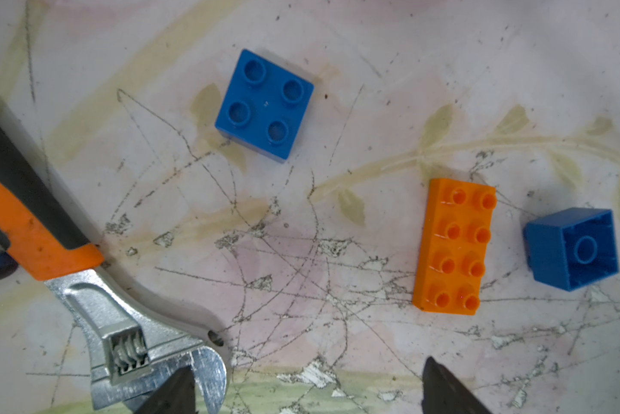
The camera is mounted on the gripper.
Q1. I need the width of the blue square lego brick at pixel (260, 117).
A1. 3.1 cm.

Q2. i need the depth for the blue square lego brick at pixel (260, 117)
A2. 11.6 cm.

